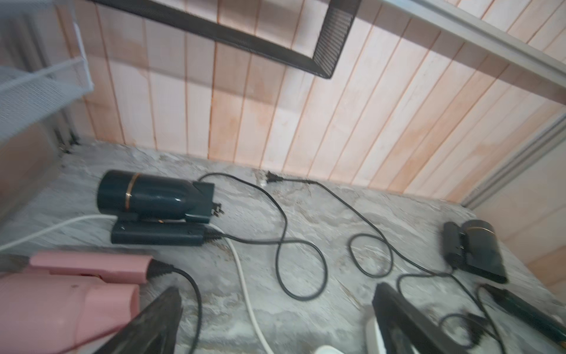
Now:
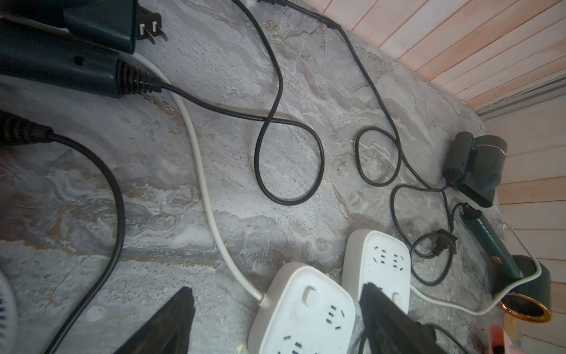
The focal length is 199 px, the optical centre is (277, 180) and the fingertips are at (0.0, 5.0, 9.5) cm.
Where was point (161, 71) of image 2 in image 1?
[220, 228]
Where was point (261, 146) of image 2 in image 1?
[279, 260]
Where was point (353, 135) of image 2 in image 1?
[346, 242]
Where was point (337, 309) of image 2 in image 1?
out of view
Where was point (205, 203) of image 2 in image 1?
[247, 304]
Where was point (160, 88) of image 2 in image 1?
[221, 236]
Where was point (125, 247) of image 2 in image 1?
[199, 338]
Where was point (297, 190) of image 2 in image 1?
[310, 288]
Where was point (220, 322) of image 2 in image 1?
out of view
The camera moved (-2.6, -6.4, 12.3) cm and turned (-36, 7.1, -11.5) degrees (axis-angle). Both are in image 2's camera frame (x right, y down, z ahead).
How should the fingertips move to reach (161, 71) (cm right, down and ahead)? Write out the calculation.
Same point in image 1: (220, 228)
Lens distortion: small
Without the rotation = (220, 228) rotated by (36, -7.1, 11.5) degrees = (191, 80)
Disparity in x = 191 - 161 = 30 px
Pixels from centre = 191 - 277 = -86 px
Depth = (focal length × move right - pixels from centre × move ahead) / disparity = (199 × (-2.6) - (-86) × 12.3) / 30 = (-517.4 - (-1057.8)) / 30 = 540.4 / 30 = 18.0 cm
Right of the camera ≈ -10.6 cm
Down from the camera ≈ -9.3 cm
Offset = (right, down, depth) - fingertips = (-10.6, -9.3, 18.0) - (0.0, 5.0, 9.5) = (-10.6, -14.3, 8.5) cm
Between the fingers? no
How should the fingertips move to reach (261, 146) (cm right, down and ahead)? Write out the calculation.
Same point in image 1: (279, 260)
Lens distortion: small, but non-square pixels can throw off triangulation
Depth ≈ 22.5 cm
Right of the camera ≈ -1.9 cm
Down from the camera ≈ -3.7 cm
Offset = (right, down, depth) - fingertips = (-1.9, -3.7, 22.5) - (0.0, 5.0, 9.5) = (-1.9, -8.7, 13.0) cm
Between the fingers? no
